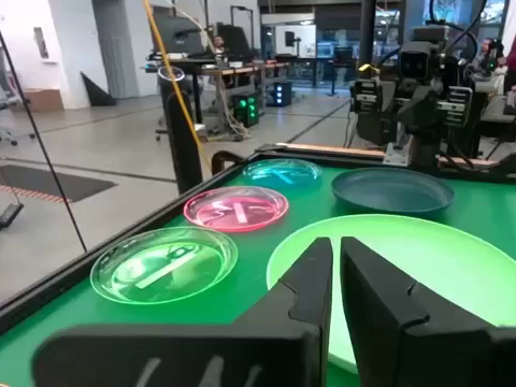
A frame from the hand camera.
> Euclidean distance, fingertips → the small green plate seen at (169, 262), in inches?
13.7 in
